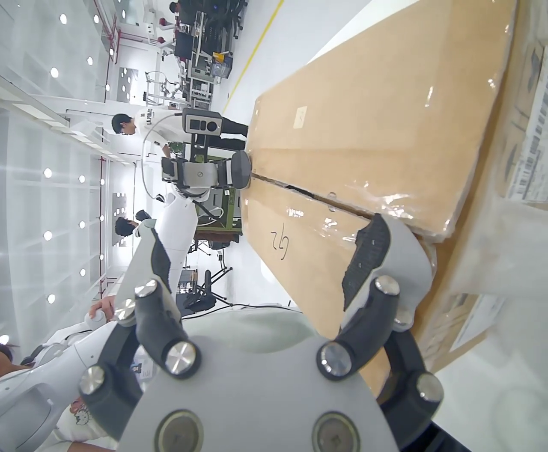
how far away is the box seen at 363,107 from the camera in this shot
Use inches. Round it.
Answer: 5 in.
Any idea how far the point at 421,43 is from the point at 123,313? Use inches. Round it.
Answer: I get 7 in.
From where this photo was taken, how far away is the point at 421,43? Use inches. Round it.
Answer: Depth: 4 in.
